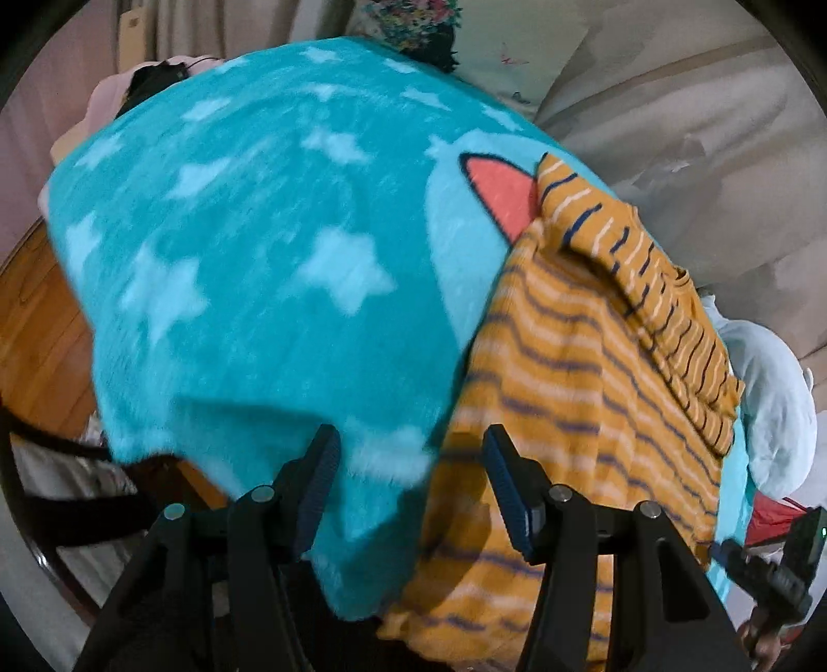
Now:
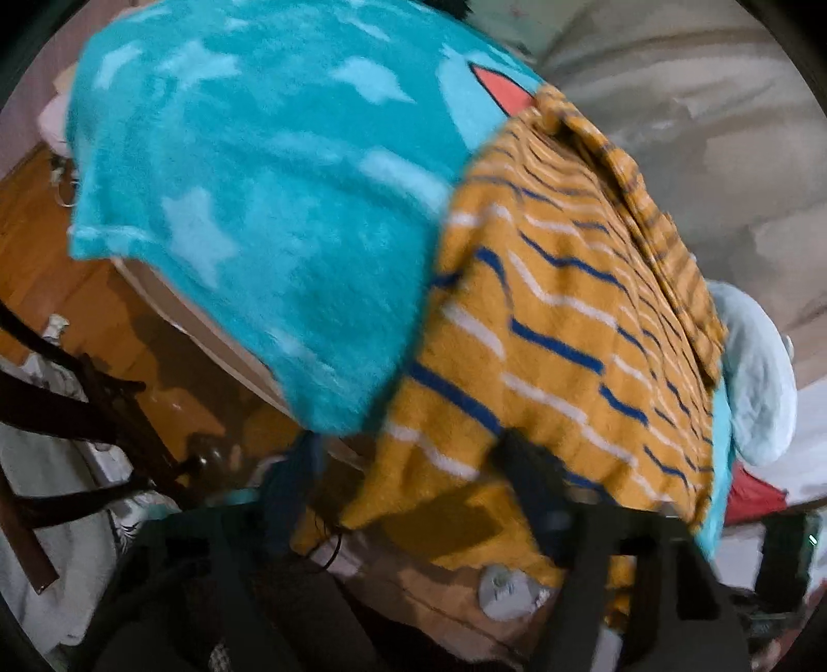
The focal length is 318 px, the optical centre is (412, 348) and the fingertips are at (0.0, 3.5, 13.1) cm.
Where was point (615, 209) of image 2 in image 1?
[625, 322]
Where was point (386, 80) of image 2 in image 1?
[363, 258]
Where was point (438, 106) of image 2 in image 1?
[424, 276]
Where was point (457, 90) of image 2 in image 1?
[446, 226]
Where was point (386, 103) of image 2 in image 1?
[364, 305]
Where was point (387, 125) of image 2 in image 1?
[368, 353]
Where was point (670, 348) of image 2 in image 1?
[671, 450]
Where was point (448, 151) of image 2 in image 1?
[436, 363]
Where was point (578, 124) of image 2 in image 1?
[584, 243]
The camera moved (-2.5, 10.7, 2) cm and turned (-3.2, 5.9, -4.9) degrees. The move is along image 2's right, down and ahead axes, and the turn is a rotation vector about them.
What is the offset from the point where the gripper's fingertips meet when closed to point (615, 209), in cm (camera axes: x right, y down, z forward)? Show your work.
Match in image 1: (625, 322)
Lens distortion: too large to triangulate
Estimated depth ≈ 22.7 cm
Right of the camera ≈ 18.7 cm
Down from the camera ≈ -12.8 cm
Offset = (right, down, depth) − fingertips = (18.7, -12.8, 22.7) − (0.0, 3.5, 13.1) = (18.7, -16.3, 9.6) cm
Between the fingers? no
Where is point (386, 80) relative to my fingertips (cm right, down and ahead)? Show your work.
Match in image 1: (363, 258)
Lens distortion: too large to triangulate
Estimated depth ≈ 15.1 cm
Right of the camera ≈ -1.7 cm
Down from the camera ≈ -17.3 cm
Offset = (right, down, depth) − fingertips = (-1.7, -17.3, 15.1) − (0.0, 3.5, 13.1) = (-1.7, -20.8, 2.0) cm
Between the fingers? no
